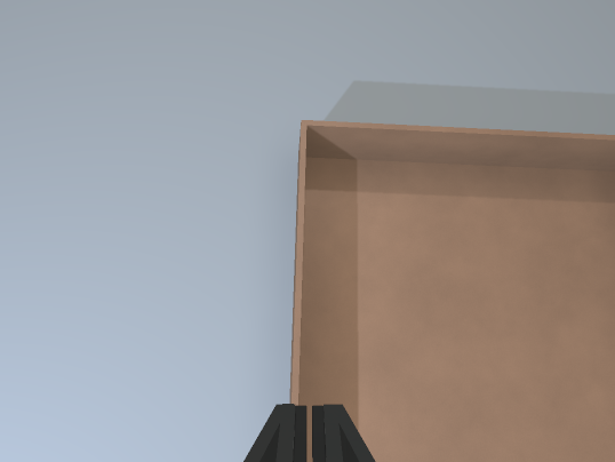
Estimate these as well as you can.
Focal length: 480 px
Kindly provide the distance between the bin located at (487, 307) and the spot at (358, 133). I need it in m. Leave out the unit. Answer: 0.164
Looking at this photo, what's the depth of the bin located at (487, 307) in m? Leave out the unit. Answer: 0.369
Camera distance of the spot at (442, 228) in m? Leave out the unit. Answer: 0.385
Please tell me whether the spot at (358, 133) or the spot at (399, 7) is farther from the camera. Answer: spot at (399, 7)
